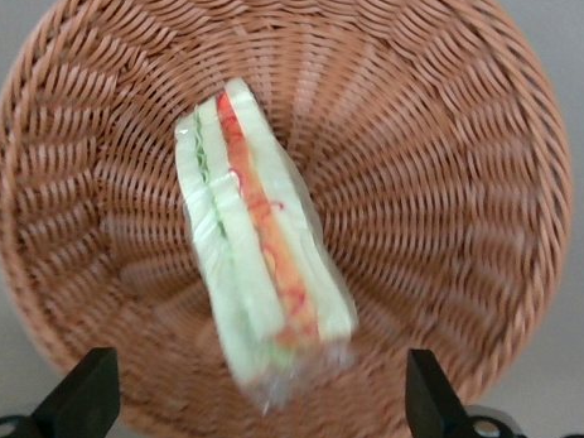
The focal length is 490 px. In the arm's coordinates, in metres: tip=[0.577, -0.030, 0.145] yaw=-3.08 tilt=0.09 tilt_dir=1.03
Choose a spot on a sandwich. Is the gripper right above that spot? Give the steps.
Sandwich: pixel (259, 246)
Going straight down, the gripper lands at: (271, 331)
Error right in the picture ≈ -0.007 m
Error up in the picture ≈ 0.024 m
Picture right, in the arm's axes = (cos(yaw), sin(yaw)) = (cos(-3.08), sin(-3.08)) = (-0.998, -0.062)
Picture up, in the arm's axes = (-sin(yaw), cos(yaw)) = (0.062, -0.998)
Move = error right × picture right + error up × picture up = -0.007 × (-0.998, -0.062) + 0.024 × (0.062, -0.998) = (0.008, -0.024) m
New position = tip + move = (0.577, -0.030) + (0.008, -0.024) = (0.585, -0.054) m
Distance to move = √(0.008² + (-0.024)²) = 0.025 m
Lined up (within 0.02 m)? 0.025 ≥ 0.02, so no
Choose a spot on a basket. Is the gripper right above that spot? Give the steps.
Basket: pixel (438, 80)
Going straight down, the gripper lands at: (271, 331)
Error right in the picture ≈ 0.081 m
Error up in the picture ≈ 0.089 m
Picture right, in the arm's axes = (cos(yaw), sin(yaw)) = (cos(-3.08), sin(-3.08)) = (-0.998, -0.062)
Picture up, in the arm's axes = (-sin(yaw), cos(yaw)) = (0.062, -0.998)
Move = error right × picture right + error up × picture up = 0.081 × (-0.998, -0.062) + 0.089 × (0.062, -0.998) = (-0.075, -0.094) m
New position = tip + move = (0.577, -0.030) + (-0.075, -0.094) = (0.502, -0.124) m
Distance to move = √((-0.075)² + (-0.094)²) = 0.120 m
Lined up (within 0.02 m)? 0.120 ≥ 0.02, so no
